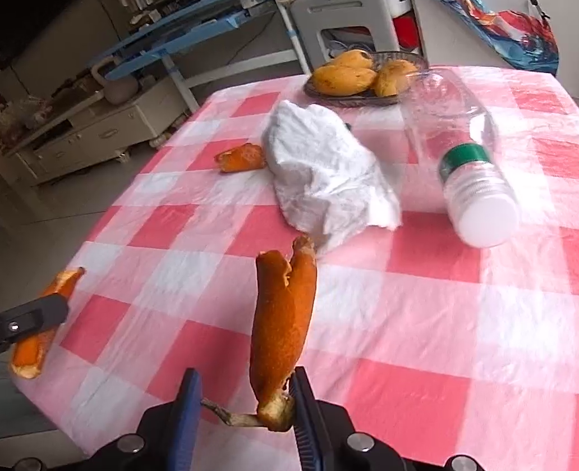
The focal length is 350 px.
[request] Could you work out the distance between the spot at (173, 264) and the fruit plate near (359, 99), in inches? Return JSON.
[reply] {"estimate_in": 9.5}
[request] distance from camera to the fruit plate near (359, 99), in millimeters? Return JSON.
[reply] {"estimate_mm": 332}
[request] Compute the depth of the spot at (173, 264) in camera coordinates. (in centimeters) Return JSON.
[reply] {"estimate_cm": 25.1}
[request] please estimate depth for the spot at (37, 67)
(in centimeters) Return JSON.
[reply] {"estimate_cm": 168.4}
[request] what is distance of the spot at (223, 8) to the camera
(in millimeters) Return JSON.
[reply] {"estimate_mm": 897}
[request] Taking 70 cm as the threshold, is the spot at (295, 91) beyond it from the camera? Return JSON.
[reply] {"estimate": false}
